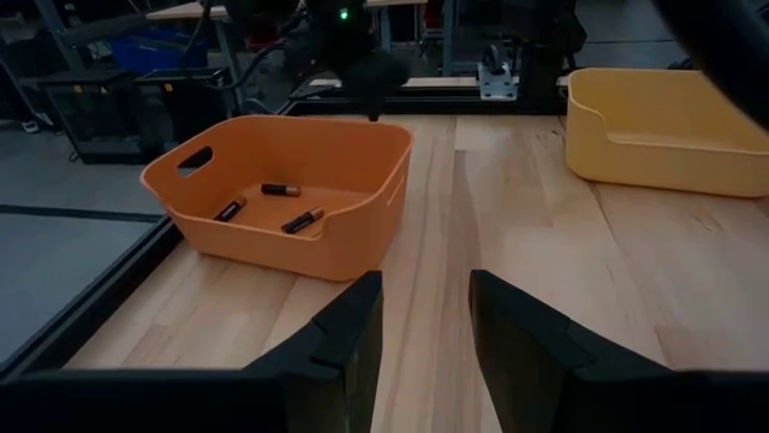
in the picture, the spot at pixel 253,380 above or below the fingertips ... Below.
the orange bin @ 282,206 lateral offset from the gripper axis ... 12 cm to the left.
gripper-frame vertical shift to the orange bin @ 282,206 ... 7 cm down.
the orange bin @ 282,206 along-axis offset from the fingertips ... 28 cm.
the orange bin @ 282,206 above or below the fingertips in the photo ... Above.
